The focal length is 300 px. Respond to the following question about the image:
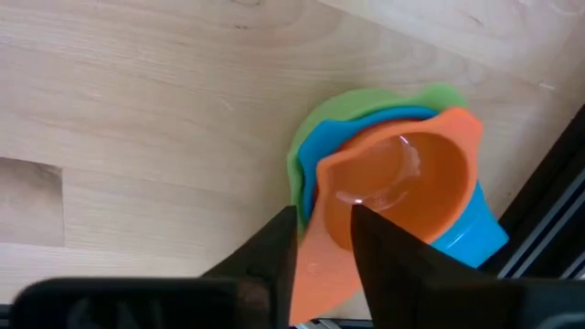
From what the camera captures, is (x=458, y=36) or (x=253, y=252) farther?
(x=458, y=36)

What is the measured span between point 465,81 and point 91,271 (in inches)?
8.54

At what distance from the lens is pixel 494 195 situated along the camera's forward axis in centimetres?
18.2

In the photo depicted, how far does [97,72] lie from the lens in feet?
0.374

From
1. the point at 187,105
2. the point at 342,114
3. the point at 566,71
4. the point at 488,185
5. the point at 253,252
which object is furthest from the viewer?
the point at 488,185

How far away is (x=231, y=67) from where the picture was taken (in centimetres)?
12.1

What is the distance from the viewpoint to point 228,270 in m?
0.060

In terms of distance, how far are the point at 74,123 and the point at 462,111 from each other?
14.9 cm

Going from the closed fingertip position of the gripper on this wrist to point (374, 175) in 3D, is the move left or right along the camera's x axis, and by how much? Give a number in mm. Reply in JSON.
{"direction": "right", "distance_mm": 25}

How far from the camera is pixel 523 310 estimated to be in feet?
0.116

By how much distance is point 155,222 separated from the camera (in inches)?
5.92

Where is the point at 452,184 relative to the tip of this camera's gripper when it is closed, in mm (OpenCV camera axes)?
(51, -12, 5)

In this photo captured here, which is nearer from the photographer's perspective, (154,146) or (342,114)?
(342,114)

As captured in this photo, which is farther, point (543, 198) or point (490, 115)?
point (543, 198)

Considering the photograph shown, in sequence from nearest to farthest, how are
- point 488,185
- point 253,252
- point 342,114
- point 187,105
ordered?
point 253,252 → point 342,114 → point 187,105 → point 488,185

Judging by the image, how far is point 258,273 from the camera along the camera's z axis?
5.9 centimetres

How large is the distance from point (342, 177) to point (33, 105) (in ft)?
0.414

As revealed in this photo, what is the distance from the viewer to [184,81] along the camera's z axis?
121mm

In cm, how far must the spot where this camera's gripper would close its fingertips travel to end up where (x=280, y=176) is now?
4.7

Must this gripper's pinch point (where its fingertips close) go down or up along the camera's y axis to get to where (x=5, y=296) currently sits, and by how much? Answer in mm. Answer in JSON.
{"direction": "down", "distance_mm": 50}

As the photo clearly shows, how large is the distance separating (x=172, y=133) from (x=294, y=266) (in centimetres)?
8.1

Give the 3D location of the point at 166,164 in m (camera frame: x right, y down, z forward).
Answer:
(-0.059, -0.001, 0.137)

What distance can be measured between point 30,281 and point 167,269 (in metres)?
0.069

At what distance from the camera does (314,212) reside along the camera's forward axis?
0.341 feet

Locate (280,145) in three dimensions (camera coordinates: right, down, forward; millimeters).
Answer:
(-7, -10, 142)

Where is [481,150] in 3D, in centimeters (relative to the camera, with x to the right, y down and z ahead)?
(10.4, -0.9, 16.4)

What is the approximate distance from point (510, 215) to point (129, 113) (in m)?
0.226
